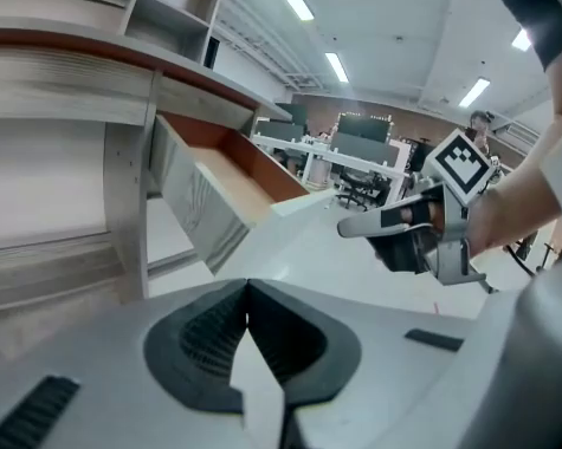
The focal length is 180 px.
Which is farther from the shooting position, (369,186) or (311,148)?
(369,186)

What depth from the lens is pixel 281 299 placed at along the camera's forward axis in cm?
8.8

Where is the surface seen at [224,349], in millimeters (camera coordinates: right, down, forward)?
(-28, 70, 88)

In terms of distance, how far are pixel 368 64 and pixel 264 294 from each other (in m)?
3.94

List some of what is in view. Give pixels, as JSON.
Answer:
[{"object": "drawer", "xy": [219, 187]}]

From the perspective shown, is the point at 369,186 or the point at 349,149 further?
the point at 369,186

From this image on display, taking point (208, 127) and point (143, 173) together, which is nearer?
point (143, 173)

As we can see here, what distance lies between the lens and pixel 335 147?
5.764 ft

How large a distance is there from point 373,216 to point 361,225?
0.02 m

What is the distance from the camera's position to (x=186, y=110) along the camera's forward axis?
0.21m

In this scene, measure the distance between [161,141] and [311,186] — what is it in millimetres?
2032

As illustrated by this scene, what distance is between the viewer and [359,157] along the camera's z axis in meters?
1.68

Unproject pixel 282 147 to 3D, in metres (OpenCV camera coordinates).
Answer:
(0.036, -0.925, 2.031)

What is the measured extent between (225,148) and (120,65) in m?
0.22

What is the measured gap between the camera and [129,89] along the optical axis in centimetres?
12.1

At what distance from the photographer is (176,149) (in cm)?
15.3

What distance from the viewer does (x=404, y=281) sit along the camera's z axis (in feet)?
3.67

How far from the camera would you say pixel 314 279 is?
0.98 meters
